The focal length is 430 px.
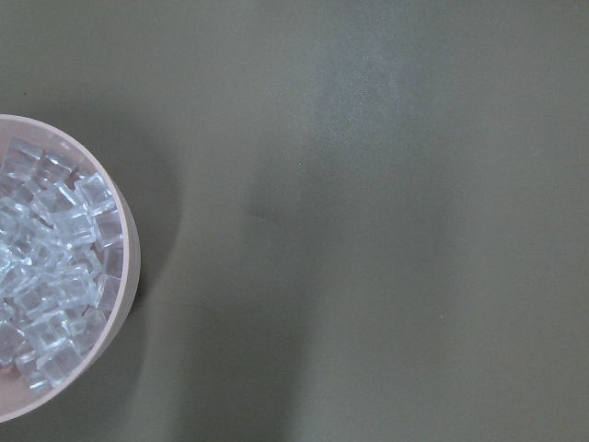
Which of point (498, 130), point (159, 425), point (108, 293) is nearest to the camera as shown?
point (108, 293)

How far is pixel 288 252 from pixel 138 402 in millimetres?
172

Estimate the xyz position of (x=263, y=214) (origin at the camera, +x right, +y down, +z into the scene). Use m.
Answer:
(-0.028, -0.005, 0.369)

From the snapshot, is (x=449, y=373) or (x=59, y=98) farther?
(x=59, y=98)

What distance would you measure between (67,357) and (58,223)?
9.6cm

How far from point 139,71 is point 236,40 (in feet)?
0.308

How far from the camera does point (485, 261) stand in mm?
358

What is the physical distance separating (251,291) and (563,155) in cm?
29.6

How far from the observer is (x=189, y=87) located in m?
0.390

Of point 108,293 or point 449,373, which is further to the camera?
point 449,373

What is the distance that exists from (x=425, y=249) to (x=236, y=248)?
160 millimetres

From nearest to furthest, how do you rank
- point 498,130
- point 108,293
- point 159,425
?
1. point 108,293
2. point 159,425
3. point 498,130

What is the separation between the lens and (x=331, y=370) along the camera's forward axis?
34.7 cm

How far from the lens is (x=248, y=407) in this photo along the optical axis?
13.52 inches

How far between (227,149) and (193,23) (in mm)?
129

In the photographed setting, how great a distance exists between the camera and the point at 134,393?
34.7cm

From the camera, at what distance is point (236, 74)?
1.283ft

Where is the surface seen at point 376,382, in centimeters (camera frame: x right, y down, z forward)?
(6.6, 13.2, 34.4)

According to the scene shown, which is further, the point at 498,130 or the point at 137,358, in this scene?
the point at 498,130

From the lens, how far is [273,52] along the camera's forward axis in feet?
1.291

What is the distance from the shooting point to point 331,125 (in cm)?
38.1

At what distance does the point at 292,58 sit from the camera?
392mm

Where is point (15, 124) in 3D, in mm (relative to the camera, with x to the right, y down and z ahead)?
(-196, -66, 296)
